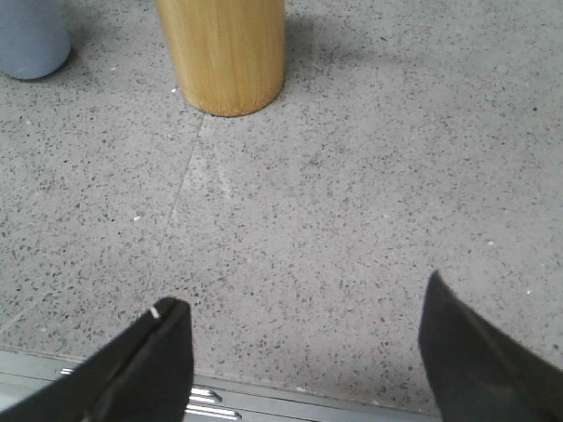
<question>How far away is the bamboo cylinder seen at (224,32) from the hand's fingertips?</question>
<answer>20.6 cm in a straight line.</answer>
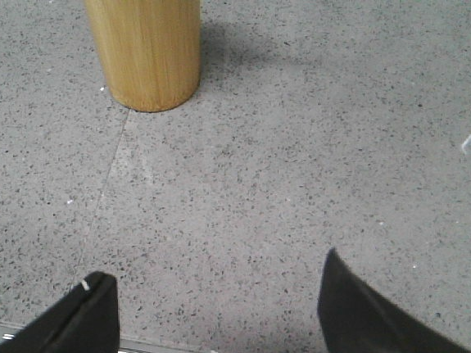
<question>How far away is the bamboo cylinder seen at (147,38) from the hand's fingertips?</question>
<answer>20.7 cm in a straight line.</answer>
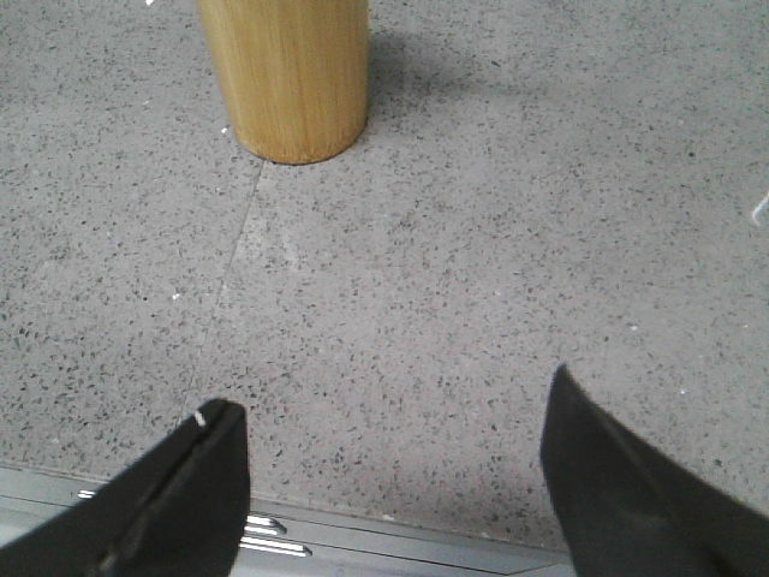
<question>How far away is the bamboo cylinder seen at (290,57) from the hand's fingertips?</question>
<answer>20.6 cm in a straight line.</answer>
